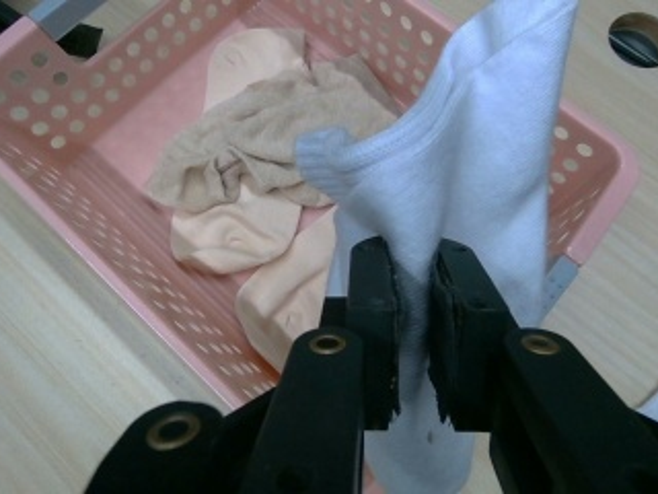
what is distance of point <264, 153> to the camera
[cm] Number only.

28.3

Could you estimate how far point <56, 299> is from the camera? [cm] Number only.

29.4

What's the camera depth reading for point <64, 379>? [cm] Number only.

28.1

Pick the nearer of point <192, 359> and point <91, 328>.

point <192, 359>

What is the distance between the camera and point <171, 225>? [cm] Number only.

29.4

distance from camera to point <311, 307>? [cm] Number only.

27.1

